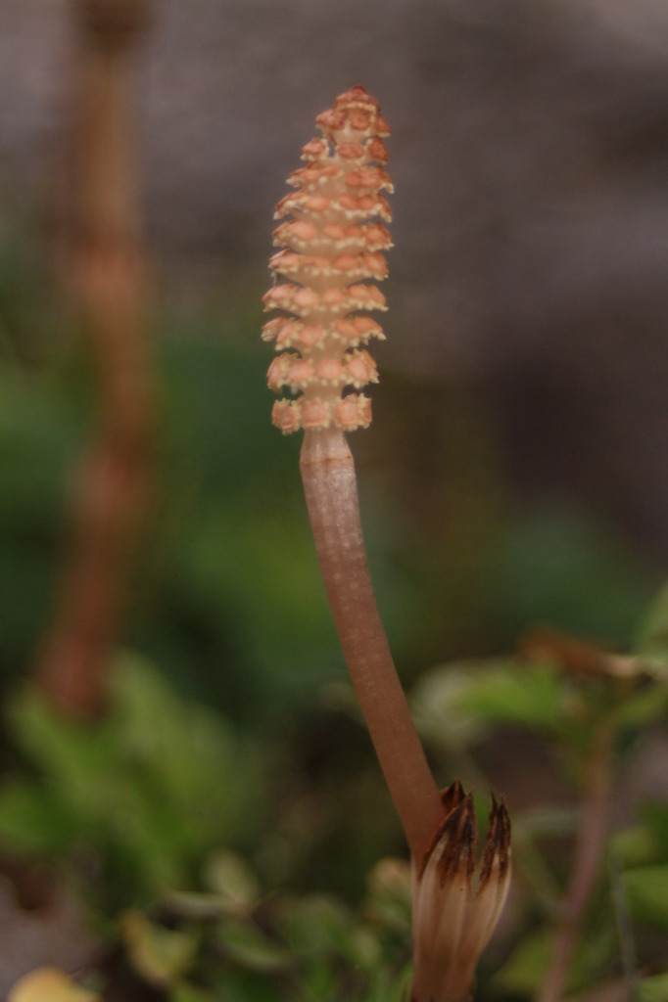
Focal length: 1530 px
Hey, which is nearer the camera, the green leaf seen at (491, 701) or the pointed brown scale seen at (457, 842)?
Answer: the pointed brown scale
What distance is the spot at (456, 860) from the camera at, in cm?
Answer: 12.8 cm
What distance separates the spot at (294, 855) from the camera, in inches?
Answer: 8.3 in
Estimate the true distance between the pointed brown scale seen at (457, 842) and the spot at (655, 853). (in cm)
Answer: 4.6 cm
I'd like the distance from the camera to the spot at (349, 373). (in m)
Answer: 0.129 m
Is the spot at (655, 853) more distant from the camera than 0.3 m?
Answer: no
